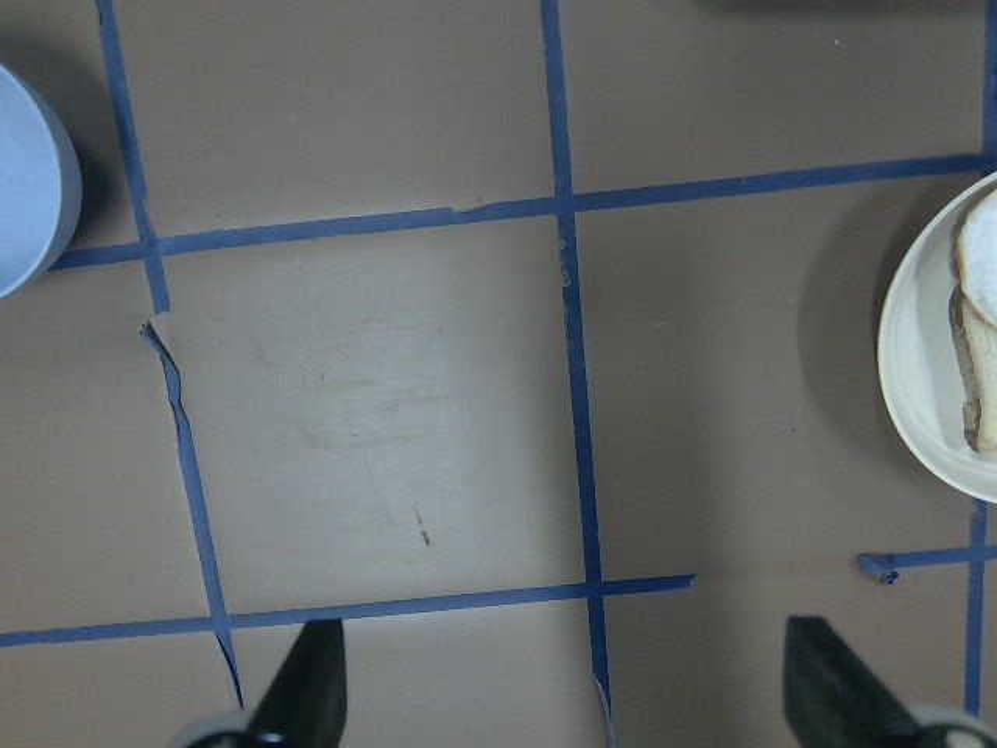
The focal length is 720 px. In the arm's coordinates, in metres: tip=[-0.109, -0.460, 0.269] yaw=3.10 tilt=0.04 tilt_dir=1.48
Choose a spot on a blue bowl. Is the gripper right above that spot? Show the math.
Blue bowl: pixel (24, 189)
Going straight down, the gripper lands at: (527, 402)
Error right in the image: about -0.286 m
Error up in the image: about 0.131 m
Image right, in the arm's axes = (cos(yaw), sin(yaw)) = (cos(3.10), sin(3.10)) = (-0.999, 0.042)
Image up, in the arm's axes = (-sin(yaw), cos(yaw)) = (-0.042, -0.999)
Move = error right * image right + error up * image up = -0.286 * (-0.999, 0.042) + 0.131 * (-0.042, -0.999) = (0.280, -0.143) m
New position = tip + move = (-0.109, -0.460) + (0.280, -0.143) = (0.171, -0.603) m
Length of the move = sqrt(0.280^2 + (-0.143)^2) = 0.314 m
Lined up (within 0.02 m)? 0.314 >= 0.02, so no
